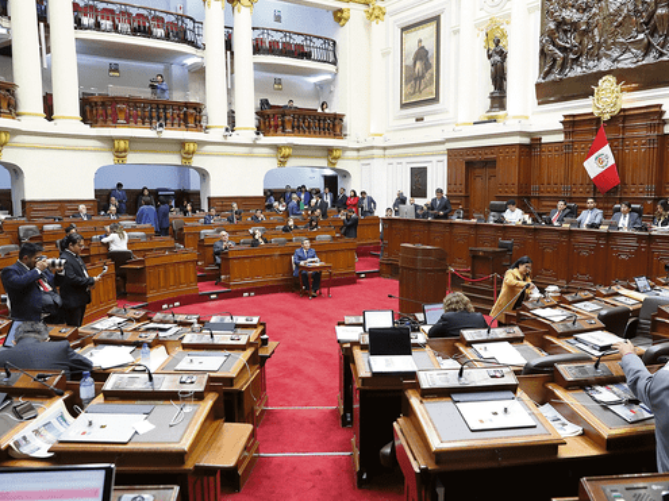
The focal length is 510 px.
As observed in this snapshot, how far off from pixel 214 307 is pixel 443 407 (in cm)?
742

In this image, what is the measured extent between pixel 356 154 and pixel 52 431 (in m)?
16.7

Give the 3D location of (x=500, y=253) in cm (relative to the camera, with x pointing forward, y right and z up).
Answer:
(877, 289, -5)

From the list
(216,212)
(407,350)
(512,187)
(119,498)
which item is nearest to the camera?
(119,498)

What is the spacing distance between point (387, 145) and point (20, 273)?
45.5 feet

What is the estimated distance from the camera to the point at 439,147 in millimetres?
15753

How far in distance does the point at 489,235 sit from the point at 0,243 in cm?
920

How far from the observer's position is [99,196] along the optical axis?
17.9m

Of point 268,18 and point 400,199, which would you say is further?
point 268,18

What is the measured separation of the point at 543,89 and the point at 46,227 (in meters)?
11.8

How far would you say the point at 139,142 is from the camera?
15.0m

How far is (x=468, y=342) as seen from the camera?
3785 millimetres

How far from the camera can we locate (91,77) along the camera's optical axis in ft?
57.0

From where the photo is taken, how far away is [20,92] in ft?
43.4

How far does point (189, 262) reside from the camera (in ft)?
32.1

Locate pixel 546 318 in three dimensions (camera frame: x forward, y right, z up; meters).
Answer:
(4.59, 1.94, -0.62)

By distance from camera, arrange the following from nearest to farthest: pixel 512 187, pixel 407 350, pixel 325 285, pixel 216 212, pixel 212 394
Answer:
pixel 212 394, pixel 407 350, pixel 325 285, pixel 512 187, pixel 216 212

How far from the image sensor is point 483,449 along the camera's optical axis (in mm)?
2200

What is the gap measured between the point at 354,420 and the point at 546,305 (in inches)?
107

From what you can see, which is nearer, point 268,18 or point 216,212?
point 216,212

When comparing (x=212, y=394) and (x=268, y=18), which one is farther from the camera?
(x=268, y=18)

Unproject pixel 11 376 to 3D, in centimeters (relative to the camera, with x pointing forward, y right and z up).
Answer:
(298, -182, -71)

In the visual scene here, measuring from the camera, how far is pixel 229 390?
11.5ft
